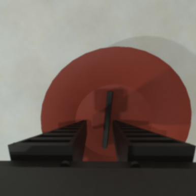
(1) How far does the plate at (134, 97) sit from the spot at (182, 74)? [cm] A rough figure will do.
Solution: 6 cm
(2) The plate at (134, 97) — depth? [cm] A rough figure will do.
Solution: 11 cm
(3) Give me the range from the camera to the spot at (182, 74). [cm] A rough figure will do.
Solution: 11 cm
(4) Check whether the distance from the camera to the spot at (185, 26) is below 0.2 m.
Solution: Yes
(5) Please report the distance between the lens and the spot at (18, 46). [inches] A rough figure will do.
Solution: 4 in
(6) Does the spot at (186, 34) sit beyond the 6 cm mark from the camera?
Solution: Yes
